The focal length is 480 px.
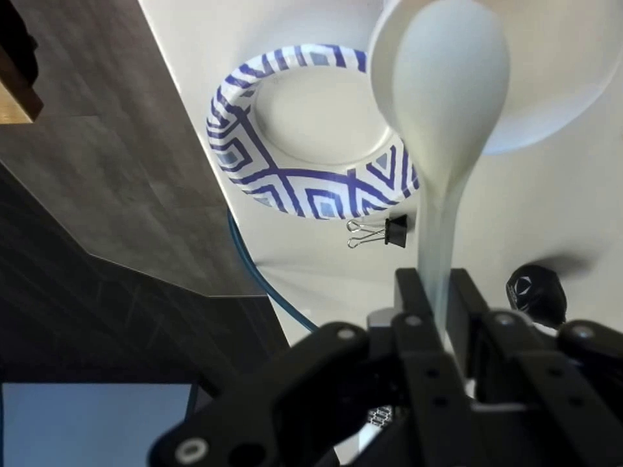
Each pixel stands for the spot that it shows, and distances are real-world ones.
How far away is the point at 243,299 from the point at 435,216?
2620 millimetres

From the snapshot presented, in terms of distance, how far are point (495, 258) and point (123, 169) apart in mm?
1631

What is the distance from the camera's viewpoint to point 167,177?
1.864 metres

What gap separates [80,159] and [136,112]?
0.359 meters

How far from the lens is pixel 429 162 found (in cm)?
14.6

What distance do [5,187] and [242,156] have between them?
1.988 meters

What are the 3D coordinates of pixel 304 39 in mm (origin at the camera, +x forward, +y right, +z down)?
(292, -4, -119)

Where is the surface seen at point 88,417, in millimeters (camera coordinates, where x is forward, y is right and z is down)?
(3659, -1637, 1361)

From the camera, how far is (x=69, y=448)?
3534 millimetres

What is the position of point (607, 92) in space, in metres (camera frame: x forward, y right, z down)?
(0.310, 0.202, -0.096)

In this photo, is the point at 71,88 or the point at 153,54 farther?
the point at 71,88

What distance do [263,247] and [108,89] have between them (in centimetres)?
125.1

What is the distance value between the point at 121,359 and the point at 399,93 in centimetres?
384.6

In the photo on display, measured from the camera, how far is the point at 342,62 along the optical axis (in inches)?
10.33

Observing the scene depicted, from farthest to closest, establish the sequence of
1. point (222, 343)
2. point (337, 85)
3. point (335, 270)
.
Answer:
point (222, 343) > point (335, 270) > point (337, 85)

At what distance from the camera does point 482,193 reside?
407 mm

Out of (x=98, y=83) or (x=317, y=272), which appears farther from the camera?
(x=98, y=83)

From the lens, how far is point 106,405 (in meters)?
3.703

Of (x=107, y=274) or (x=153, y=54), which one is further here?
(x=107, y=274)

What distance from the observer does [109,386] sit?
12.465ft

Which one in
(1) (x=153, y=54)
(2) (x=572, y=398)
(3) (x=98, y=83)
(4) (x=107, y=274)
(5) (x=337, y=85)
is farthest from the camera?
(4) (x=107, y=274)

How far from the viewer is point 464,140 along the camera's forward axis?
0.141 metres

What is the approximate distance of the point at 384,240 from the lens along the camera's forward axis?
1.572 feet
